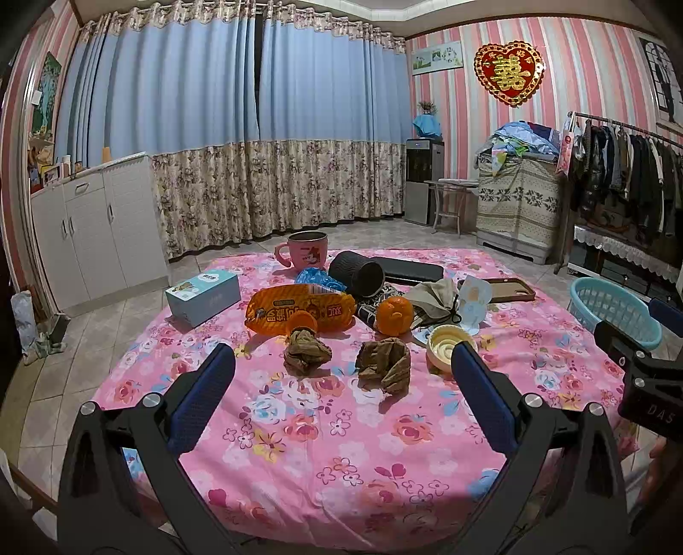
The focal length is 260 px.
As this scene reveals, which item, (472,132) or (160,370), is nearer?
(160,370)

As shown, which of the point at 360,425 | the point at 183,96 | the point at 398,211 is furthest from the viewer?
the point at 398,211

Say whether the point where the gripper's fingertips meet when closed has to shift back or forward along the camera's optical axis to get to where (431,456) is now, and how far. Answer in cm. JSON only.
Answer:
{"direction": "forward", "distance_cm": 3.3}

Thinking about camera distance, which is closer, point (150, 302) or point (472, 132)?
point (150, 302)

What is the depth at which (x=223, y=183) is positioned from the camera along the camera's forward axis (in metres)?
2.088

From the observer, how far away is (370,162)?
285.5 centimetres

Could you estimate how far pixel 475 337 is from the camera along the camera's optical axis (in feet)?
0.981

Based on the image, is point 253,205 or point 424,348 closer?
point 424,348

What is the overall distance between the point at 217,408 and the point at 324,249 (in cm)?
35.9

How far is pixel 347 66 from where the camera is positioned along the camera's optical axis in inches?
90.72

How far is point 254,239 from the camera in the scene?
249.0 centimetres

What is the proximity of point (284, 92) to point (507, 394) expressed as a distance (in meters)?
2.752

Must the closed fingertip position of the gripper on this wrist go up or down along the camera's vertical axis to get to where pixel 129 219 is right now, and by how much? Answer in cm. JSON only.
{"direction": "up", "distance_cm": 36.5}

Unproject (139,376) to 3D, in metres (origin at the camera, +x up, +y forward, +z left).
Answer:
(-0.126, 0.229, 0.242)

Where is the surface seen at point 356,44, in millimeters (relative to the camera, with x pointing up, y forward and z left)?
(2649, 2229, -174)

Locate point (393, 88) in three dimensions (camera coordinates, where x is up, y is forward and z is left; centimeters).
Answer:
(228.8, 267.3, -64.9)

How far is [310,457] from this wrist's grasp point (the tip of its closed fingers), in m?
0.121

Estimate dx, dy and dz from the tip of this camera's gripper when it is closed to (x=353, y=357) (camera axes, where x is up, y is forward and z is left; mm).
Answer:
(-63, 160, -14)

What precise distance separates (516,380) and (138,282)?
197.6cm

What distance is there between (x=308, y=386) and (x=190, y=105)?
8.031 ft

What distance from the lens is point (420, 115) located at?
2.735m

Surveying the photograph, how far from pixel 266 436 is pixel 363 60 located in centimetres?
340.2

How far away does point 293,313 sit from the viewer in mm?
340

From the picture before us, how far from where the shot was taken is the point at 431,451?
169 mm

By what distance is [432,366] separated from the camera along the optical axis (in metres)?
0.270

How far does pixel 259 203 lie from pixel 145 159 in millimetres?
1219

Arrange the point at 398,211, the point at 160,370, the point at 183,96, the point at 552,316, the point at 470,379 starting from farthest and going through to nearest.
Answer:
the point at 398,211 → the point at 183,96 → the point at 552,316 → the point at 160,370 → the point at 470,379
